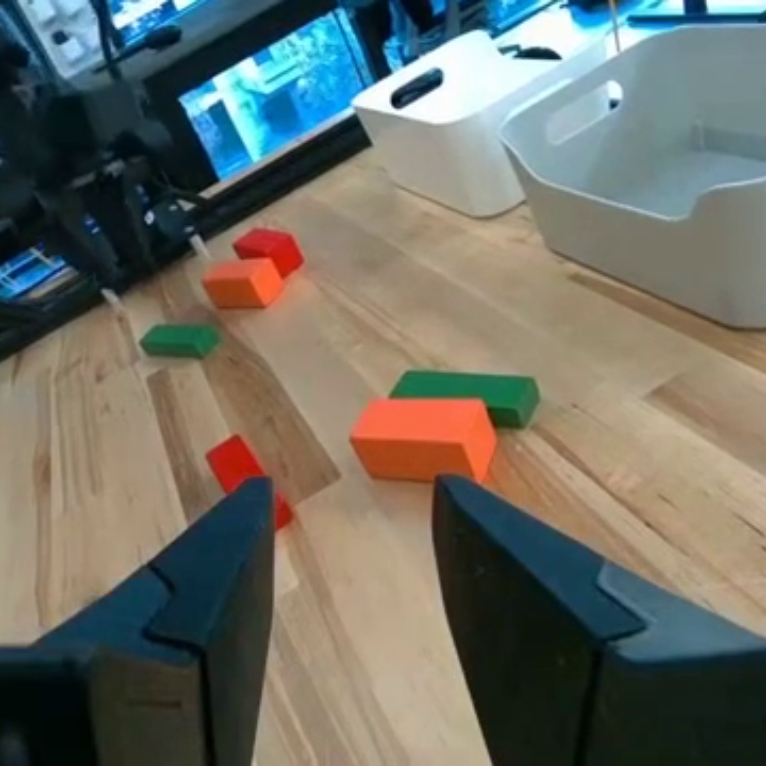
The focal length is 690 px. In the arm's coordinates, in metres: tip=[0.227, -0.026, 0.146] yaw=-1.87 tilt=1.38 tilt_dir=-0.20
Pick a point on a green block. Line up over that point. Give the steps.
Green block: at (507, 392)
Spot straight below the gripper: below the picture
Offset right in the picture ≈ 0.039 m
Offset up in the picture ≈ 0.203 m
Picture right, in the arm's axes = (cos(yaw), sin(yaw)) = (cos(-1.87), sin(-1.87)) = (-0.295, -0.956)
Picture up, in the arm's axes = (-sin(yaw), cos(yaw)) = (0.956, -0.295)
Move = offset right * picture right + offset up * picture up = 0.039 * (-0.295, -0.956) + 0.203 * (0.956, -0.295) = (0.183, -0.097) m
Goal = tip + move = (0.227, -0.026) + (0.183, -0.097) = (0.410, -0.123) m
Length of the move = sqrt(0.183^2 + (-0.097)^2) = 0.207 m
Lined up to begin with (within 0.02 m)? 0.207 >= 0.02, so no
